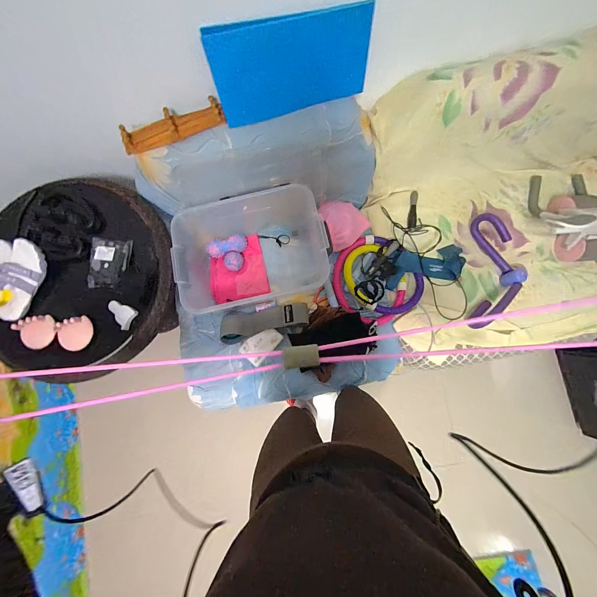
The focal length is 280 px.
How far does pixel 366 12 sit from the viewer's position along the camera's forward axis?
24.59 inches

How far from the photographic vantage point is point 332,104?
0.773m

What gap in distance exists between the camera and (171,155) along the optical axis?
807 millimetres

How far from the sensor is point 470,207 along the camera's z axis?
103.3 cm

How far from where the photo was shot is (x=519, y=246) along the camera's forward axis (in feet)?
3.274

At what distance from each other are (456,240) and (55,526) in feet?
6.697

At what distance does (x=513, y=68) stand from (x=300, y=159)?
0.604 meters

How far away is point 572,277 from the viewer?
0.975m

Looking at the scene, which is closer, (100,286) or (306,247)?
(100,286)

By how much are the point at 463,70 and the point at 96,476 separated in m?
2.102

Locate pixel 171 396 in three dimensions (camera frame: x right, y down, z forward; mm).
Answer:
(-656, 505, 1435)

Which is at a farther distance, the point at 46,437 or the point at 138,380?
the point at 46,437

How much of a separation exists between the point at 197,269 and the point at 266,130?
49.4cm

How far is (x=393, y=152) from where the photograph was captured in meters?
0.896

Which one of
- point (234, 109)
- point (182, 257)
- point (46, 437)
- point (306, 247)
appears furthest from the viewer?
point (46, 437)

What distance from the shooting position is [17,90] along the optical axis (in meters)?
1.194

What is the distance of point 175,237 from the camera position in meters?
0.864

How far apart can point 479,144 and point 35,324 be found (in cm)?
144.8

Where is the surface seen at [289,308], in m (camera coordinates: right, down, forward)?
(-0.029, 0.035, 0.962)

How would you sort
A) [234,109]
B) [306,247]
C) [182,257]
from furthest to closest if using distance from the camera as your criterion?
[306,247] > [182,257] > [234,109]

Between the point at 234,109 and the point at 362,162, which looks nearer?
the point at 234,109

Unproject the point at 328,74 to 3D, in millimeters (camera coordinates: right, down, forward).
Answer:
(81, -592, 738)

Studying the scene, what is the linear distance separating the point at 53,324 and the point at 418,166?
1212 millimetres
